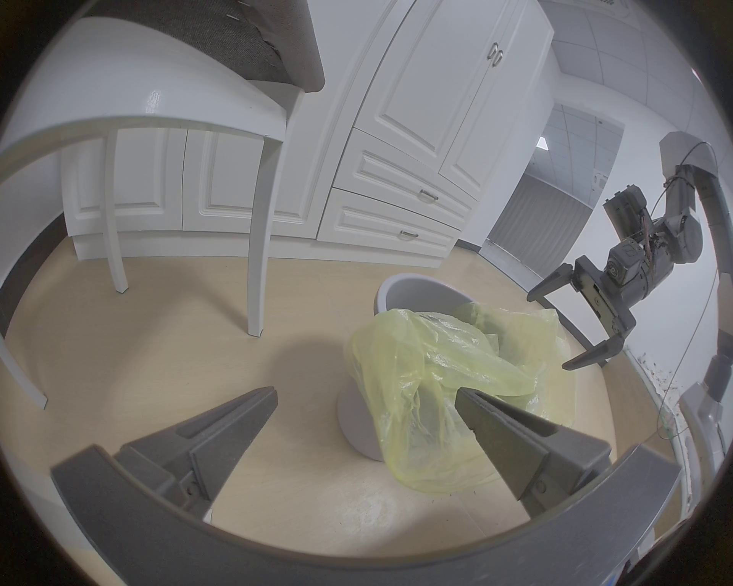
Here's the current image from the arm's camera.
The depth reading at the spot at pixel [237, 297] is 428 millimetres.
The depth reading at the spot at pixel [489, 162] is 760 millimetres.
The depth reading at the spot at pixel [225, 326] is 356 millimetres.
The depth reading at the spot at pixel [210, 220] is 426 millimetres.
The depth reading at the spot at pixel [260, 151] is 386 millimetres.
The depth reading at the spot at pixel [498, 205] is 2066 millimetres.
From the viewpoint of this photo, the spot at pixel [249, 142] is 358 millimetres away.
